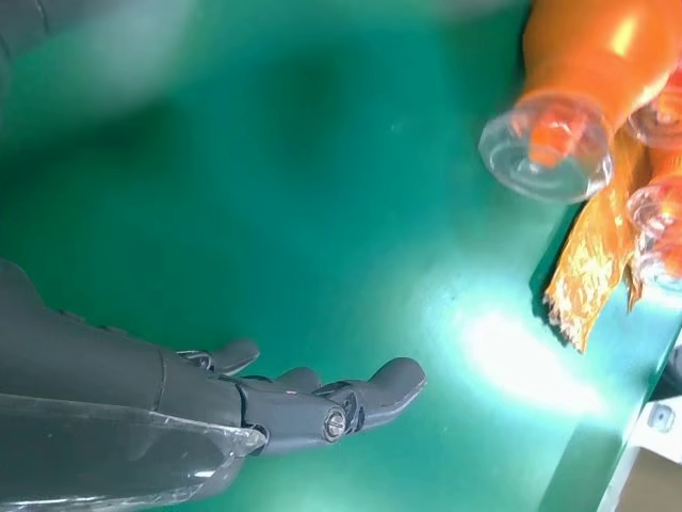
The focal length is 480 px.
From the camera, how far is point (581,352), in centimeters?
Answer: 47.9 cm
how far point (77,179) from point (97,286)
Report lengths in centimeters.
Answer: 3.6 cm
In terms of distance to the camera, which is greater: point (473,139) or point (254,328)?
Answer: Point (473,139)
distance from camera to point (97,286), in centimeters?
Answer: 15.5 cm
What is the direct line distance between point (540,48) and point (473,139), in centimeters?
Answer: 5.6 cm
